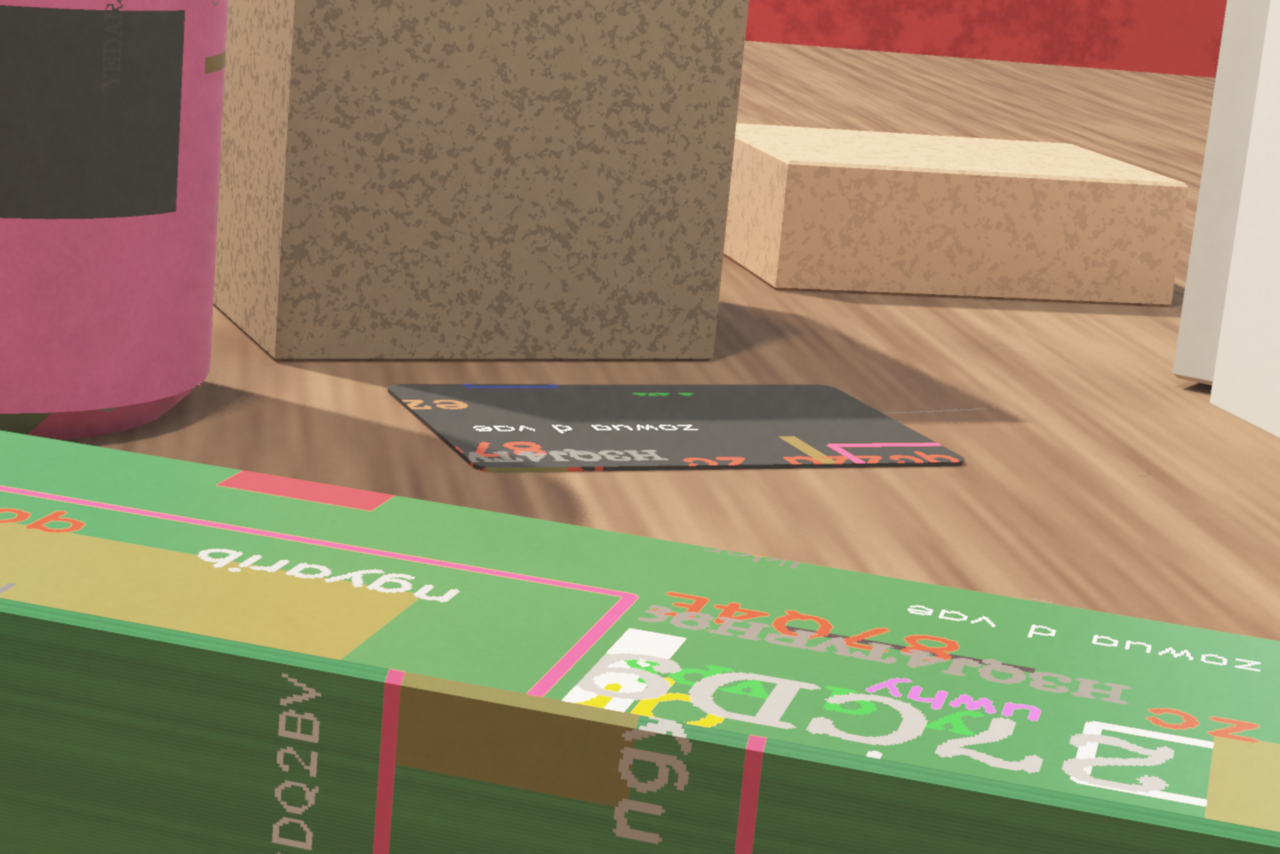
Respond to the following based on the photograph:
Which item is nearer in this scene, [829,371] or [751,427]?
[751,427]

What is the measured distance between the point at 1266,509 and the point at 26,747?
0.826 feet

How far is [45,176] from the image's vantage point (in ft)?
1.138

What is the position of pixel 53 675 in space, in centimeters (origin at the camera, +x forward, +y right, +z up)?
(18.6, -4.5, -1.9)

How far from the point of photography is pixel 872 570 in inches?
13.25

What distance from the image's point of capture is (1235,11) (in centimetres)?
45.9

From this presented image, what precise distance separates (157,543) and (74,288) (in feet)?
0.519

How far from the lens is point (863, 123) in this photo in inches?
35.56

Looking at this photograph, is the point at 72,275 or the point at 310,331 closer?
the point at 72,275

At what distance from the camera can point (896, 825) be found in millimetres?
170

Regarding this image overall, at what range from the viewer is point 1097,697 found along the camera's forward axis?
18.7 cm

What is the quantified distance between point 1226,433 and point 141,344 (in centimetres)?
20.0

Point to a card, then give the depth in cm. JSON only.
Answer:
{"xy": [664, 427], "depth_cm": 40.4}

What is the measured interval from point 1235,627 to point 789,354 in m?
0.164

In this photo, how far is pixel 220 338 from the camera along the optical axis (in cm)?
44.3

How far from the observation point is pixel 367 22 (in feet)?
1.373

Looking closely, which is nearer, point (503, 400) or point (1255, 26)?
point (503, 400)

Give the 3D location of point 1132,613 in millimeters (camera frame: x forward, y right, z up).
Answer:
(328, 67, -25)
